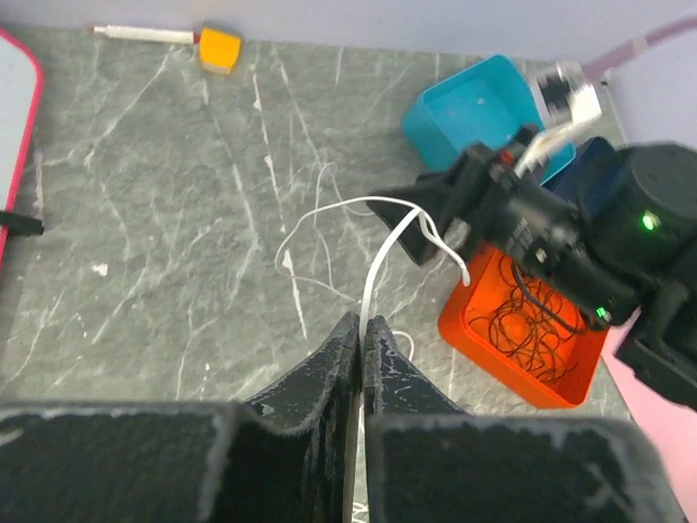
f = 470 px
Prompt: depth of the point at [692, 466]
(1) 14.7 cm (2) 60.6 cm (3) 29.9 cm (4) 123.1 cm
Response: (2)

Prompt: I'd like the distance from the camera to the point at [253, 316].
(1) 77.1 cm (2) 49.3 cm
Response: (2)

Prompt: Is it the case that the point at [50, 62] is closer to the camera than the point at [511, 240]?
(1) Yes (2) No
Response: (2)

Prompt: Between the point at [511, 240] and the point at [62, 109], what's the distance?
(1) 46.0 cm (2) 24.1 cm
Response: (1)

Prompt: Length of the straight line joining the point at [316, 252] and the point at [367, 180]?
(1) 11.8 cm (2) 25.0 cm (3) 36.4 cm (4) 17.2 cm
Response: (1)

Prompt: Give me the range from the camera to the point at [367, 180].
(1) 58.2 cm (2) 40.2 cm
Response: (1)

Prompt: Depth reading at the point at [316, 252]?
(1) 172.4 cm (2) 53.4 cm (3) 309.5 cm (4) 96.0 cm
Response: (2)

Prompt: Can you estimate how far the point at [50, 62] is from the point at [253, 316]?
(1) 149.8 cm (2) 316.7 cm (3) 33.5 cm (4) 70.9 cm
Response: (3)

